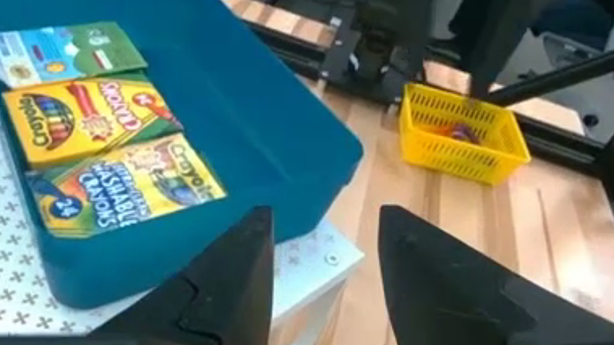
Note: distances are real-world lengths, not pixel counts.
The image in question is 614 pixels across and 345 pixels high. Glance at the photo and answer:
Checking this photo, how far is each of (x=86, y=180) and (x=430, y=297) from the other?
0.27 meters

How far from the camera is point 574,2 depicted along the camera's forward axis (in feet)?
6.64

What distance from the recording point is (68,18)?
0.42 metres

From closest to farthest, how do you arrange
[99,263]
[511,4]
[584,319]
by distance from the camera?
1. [584,319]
2. [511,4]
3. [99,263]

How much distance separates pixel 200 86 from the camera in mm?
434

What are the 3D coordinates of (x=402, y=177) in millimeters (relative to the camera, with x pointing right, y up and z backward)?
(116, -5, -648)

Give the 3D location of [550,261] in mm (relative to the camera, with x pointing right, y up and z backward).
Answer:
(272, -99, -606)

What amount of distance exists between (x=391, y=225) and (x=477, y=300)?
0.03m

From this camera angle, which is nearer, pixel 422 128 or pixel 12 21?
pixel 12 21

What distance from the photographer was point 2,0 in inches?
15.05

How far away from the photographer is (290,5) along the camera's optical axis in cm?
236.7

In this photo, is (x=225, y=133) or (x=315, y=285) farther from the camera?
(x=225, y=133)

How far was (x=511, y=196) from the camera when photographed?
2.220 ft

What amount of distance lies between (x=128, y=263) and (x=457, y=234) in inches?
16.91

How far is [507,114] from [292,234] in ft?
1.58

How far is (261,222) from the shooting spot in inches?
3.86

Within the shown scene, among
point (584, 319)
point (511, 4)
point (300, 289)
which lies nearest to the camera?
point (584, 319)

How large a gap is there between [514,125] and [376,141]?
0.595 ft

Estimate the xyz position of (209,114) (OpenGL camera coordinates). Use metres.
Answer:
(-0.077, 0.046, -0.411)

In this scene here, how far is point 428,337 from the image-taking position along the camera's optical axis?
0.271 ft

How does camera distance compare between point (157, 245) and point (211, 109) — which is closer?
point (157, 245)

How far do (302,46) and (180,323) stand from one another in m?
0.76

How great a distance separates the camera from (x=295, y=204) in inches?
12.18
